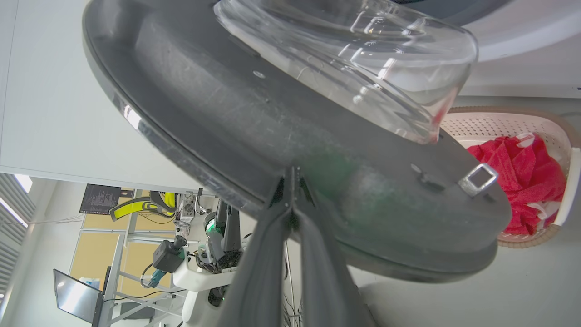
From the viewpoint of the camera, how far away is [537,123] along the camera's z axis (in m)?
0.353

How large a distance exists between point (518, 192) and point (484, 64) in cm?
23.4

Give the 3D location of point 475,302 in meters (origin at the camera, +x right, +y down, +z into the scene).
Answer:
(0.429, 0.321, 0.488)

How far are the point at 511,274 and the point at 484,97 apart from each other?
1.246 ft

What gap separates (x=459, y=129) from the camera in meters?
0.519

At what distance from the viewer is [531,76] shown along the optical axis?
0.350 m

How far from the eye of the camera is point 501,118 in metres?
0.406

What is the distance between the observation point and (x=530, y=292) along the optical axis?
0.414 m

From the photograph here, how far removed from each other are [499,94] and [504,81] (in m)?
0.064

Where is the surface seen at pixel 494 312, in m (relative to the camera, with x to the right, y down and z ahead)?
(0.447, 0.325, 0.456)

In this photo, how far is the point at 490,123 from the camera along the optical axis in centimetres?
44.3

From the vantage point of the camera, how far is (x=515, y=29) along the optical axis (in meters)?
0.273

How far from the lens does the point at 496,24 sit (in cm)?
28.1

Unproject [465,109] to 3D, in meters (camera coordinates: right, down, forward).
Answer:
(0.355, -0.106, 0.439)

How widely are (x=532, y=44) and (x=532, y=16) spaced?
46 millimetres

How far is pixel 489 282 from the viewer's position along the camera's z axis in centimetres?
47.4
